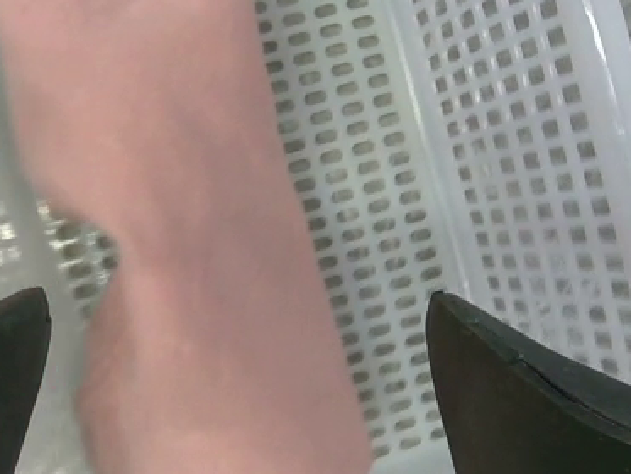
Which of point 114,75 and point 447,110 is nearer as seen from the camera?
point 114,75

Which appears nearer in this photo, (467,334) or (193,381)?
(467,334)

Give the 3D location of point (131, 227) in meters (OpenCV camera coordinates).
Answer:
(-0.066, -0.003, 0.232)

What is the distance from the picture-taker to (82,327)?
0.995 feet

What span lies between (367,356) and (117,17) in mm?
187

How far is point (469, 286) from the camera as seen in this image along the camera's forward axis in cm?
32.9

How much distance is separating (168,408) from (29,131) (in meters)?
0.115

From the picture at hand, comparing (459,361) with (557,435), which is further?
(459,361)

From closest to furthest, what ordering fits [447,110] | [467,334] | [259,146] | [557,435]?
1. [557,435]
2. [467,334]
3. [259,146]
4. [447,110]

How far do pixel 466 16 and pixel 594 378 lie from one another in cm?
21.0

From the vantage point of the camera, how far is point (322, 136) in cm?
32.1

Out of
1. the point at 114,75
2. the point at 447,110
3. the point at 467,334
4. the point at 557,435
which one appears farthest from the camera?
the point at 447,110

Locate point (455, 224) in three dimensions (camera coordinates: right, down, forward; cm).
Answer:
(6.7, -0.6, 32.8)

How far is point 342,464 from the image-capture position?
26.4 cm

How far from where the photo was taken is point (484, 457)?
4.57 inches

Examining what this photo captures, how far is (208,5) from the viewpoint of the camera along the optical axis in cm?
24.6

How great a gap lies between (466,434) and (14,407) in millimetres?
87

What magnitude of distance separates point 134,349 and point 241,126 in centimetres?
9.3

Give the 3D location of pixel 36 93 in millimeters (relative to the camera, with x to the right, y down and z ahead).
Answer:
(-103, -53, 237)

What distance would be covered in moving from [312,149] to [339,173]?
1.8 centimetres

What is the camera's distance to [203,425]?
242mm

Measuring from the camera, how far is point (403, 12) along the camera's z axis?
0.315 m

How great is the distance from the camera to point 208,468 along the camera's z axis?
24.7 cm
